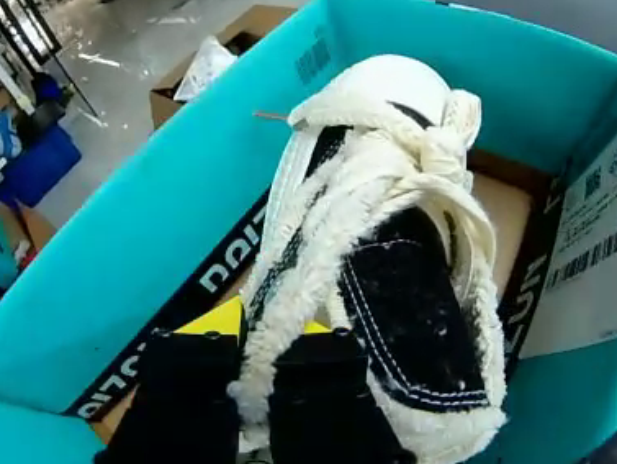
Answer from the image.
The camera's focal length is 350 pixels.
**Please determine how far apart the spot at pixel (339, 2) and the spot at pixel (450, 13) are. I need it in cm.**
Roughly 7.8 cm.

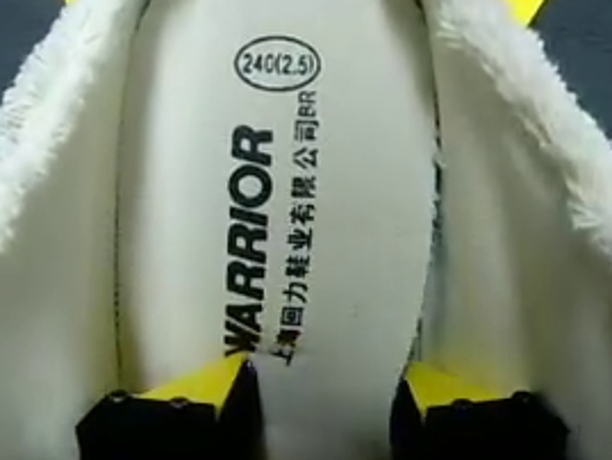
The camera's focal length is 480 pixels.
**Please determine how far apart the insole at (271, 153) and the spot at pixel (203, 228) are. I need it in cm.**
Roughly 2.1 cm.

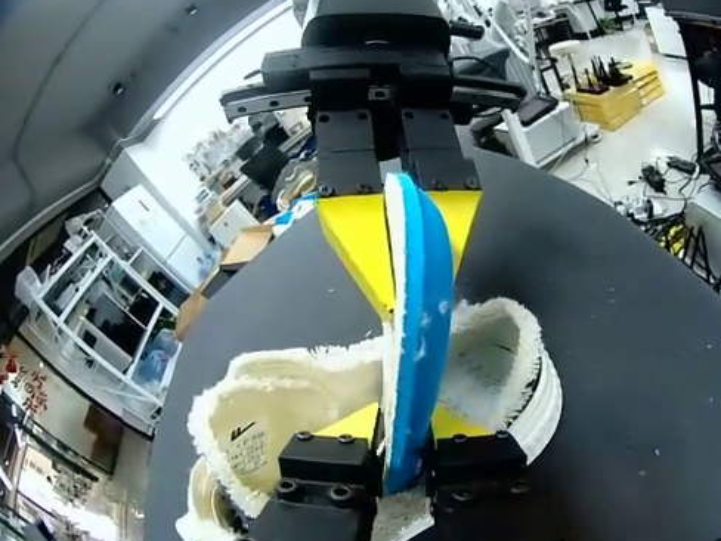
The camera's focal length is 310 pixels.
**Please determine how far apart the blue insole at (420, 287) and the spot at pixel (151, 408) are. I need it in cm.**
Roughly 344.0 cm.

